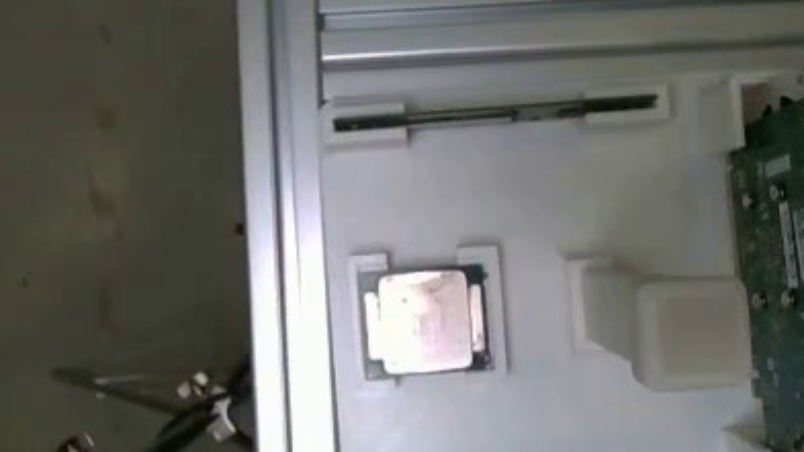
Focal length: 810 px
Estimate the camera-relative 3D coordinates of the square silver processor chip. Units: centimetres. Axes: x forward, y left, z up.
[33.3, -0.2, -3.9]
